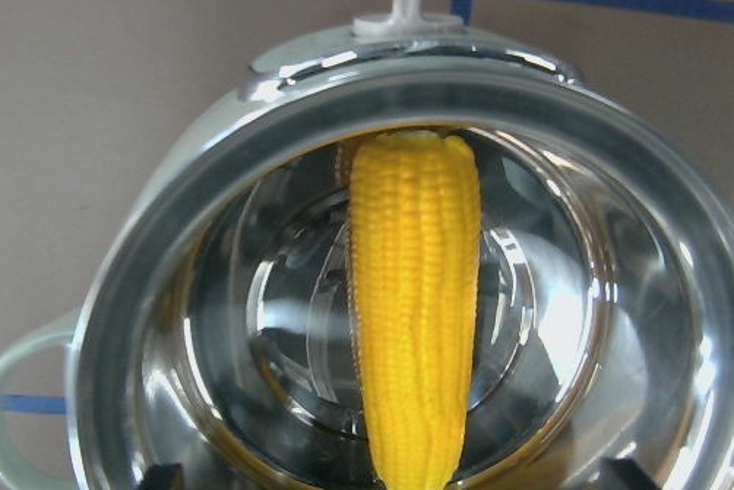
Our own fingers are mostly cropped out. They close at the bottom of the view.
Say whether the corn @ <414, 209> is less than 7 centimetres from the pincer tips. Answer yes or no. No.
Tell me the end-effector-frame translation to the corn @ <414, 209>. 1.6 centimetres right, 5.8 centimetres up and 8.5 centimetres forward.
